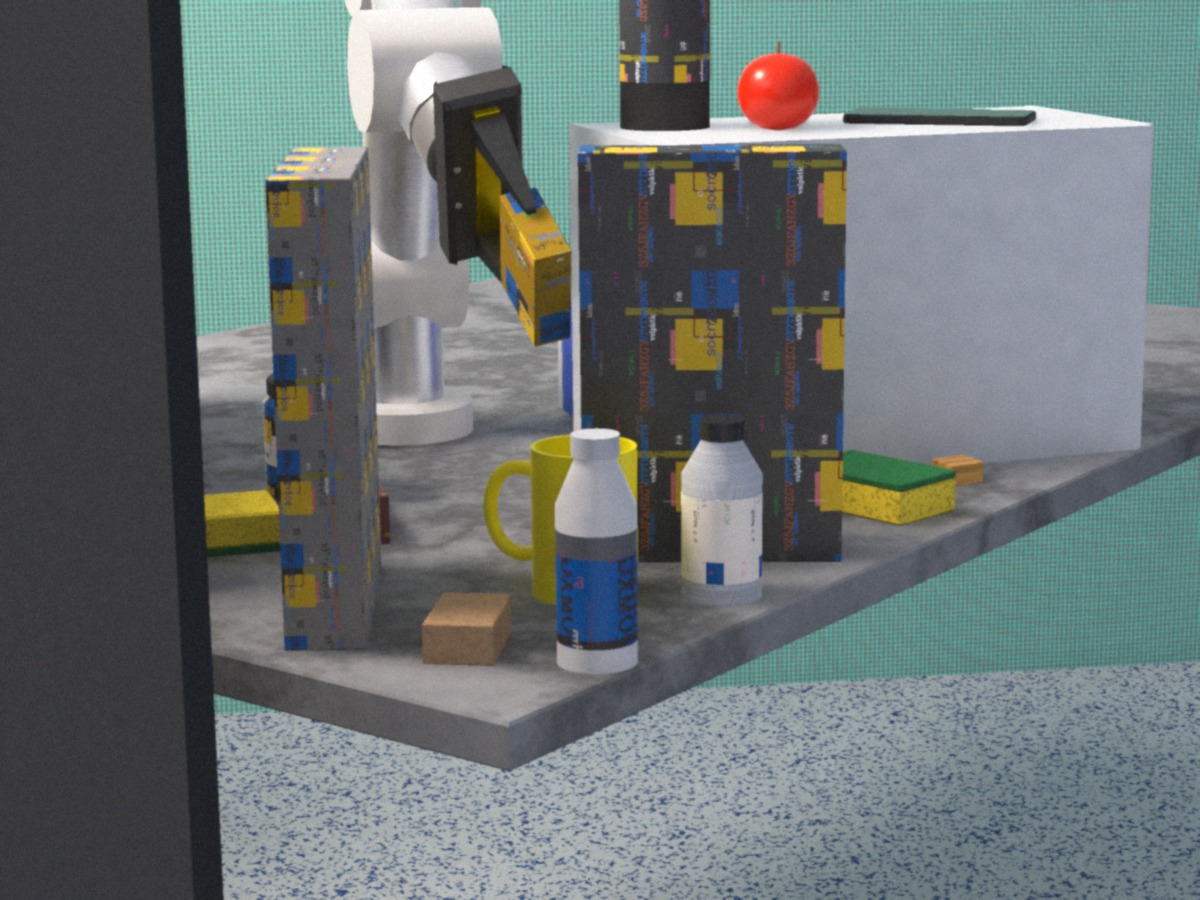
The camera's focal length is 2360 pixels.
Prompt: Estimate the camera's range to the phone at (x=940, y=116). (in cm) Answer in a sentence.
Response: The camera is 199 cm from the phone at (x=940, y=116).

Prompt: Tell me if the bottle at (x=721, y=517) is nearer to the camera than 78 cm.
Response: no

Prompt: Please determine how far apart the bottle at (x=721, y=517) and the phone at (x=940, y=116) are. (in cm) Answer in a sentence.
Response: It comes to 57 cm.

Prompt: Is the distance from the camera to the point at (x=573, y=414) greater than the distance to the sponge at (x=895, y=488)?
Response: yes

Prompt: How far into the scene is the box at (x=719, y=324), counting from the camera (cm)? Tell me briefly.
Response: 166 cm.

